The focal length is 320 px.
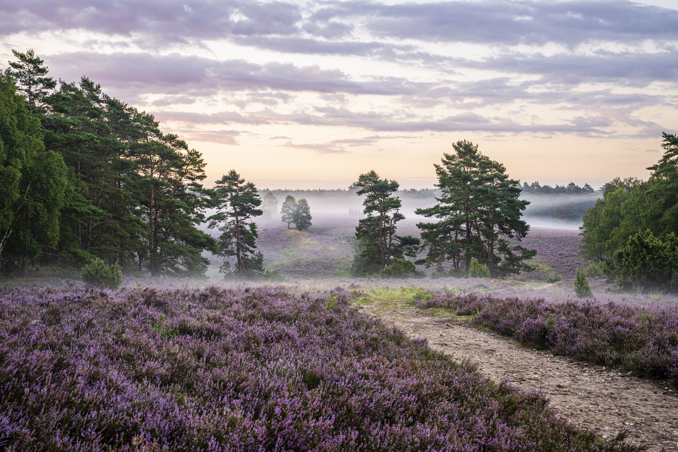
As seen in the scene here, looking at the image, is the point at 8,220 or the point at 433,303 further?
the point at 8,220

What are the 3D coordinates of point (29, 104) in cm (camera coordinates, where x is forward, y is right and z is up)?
(2300, -2241, 877)

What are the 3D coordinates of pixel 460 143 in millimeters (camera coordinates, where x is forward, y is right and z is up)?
(40219, 15425, 10479)

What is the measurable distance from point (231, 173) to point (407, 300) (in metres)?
29.2

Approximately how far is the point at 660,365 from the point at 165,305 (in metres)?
9.00

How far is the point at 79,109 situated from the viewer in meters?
27.6

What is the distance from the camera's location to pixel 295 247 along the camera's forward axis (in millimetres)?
65312

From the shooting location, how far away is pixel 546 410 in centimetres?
379

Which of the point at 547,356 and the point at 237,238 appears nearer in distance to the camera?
the point at 547,356

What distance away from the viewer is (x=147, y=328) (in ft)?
15.8

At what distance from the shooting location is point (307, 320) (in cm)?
672

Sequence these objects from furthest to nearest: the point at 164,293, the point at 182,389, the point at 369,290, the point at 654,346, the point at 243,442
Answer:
the point at 369,290
the point at 164,293
the point at 654,346
the point at 182,389
the point at 243,442

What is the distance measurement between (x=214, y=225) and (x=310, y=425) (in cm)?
3726

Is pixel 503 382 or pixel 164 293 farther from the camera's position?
pixel 164 293

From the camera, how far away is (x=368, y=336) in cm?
605

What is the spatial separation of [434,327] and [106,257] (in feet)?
96.2

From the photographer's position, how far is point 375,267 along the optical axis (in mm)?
38719

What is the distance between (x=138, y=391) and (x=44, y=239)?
28.1 m

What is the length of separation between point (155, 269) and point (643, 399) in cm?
3387

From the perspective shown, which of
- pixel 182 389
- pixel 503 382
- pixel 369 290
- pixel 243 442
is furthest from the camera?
pixel 369 290

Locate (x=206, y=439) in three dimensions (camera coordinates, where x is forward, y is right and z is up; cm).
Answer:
(218, -91, -146)

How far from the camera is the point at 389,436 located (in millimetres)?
2648

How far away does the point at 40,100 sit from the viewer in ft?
77.8
